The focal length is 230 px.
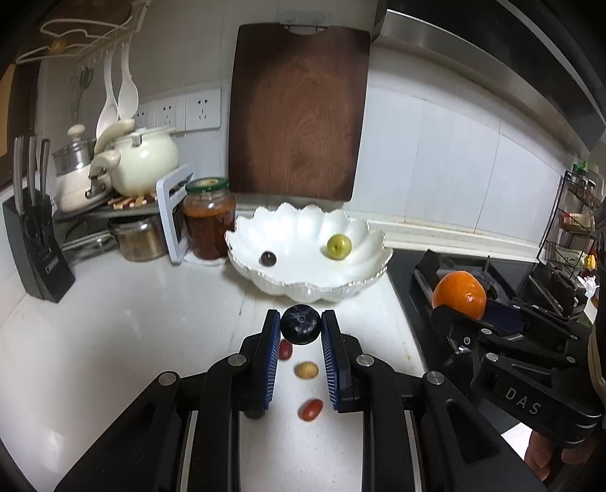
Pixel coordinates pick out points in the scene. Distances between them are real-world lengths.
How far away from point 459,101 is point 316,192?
432 mm

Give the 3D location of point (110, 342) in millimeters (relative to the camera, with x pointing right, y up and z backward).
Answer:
(-277, -126, -239)

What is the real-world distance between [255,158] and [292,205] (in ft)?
0.470

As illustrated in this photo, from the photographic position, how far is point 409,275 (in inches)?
16.83

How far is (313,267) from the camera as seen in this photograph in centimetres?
42.3

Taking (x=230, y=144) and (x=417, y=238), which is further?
(x=417, y=238)

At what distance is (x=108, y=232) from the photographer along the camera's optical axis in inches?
14.95

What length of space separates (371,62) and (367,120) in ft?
0.457

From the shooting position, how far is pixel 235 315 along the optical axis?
323mm

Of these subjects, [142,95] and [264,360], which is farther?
[142,95]

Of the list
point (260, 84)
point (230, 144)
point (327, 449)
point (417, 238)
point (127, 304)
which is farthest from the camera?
point (417, 238)

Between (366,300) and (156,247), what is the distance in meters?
0.414

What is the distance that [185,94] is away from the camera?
1.240ft

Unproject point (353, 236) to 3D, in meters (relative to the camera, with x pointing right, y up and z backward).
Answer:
(0.112, 0.043, -0.479)

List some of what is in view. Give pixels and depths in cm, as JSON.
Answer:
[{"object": "jar", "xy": [209, 218], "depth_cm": 37.7}, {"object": "white kettle", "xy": [146, 159], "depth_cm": 33.1}, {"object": "wooden cutting board", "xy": [299, 114], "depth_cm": 39.4}, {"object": "green fruit", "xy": [339, 246], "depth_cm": 42.5}, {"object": "orange", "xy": [459, 294], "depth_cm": 13.1}, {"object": "white scalloped bowl", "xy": [322, 291], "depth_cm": 29.2}]

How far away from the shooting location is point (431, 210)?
524 mm

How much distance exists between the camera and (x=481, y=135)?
39.7 centimetres

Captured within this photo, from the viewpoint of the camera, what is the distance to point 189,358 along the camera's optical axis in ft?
0.827
